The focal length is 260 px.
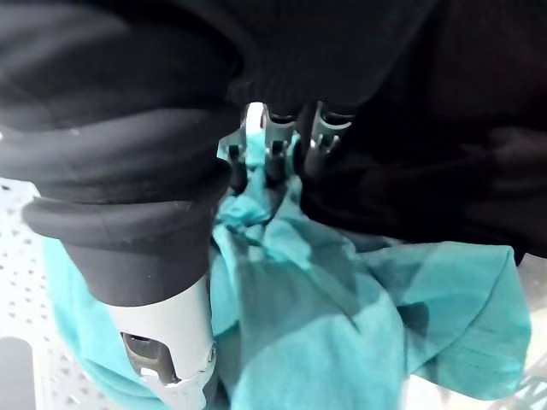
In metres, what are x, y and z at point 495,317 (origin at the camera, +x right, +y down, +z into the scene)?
(0.118, 0.052, 0.133)

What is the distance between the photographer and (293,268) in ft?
0.48

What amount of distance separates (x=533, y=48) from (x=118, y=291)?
0.542 feet

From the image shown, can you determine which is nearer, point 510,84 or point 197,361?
point 197,361

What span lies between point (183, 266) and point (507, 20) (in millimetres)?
136

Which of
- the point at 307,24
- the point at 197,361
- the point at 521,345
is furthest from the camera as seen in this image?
the point at 521,345

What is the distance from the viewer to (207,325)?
0.08 meters

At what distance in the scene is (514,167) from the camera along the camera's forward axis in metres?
0.15

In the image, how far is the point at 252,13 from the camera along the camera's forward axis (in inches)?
1.82

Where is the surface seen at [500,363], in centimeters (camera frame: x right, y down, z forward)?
(11.7, 7.4, 12.8)

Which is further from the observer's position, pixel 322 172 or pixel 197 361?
pixel 322 172

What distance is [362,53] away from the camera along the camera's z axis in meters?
0.07

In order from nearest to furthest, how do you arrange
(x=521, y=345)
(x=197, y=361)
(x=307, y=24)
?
(x=307, y=24) < (x=197, y=361) < (x=521, y=345)

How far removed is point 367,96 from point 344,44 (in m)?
0.02

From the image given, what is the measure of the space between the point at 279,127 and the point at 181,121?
3.52 inches

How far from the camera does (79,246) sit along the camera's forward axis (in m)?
0.06

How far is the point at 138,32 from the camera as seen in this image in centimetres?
3.8

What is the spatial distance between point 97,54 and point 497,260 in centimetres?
18.2

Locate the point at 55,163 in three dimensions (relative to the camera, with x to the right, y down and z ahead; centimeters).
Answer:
(-3.7, -0.9, 4.6)

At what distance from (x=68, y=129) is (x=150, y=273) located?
0.03 m

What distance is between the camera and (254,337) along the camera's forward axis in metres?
0.12

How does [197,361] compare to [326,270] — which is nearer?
[197,361]

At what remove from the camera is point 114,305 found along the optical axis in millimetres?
64
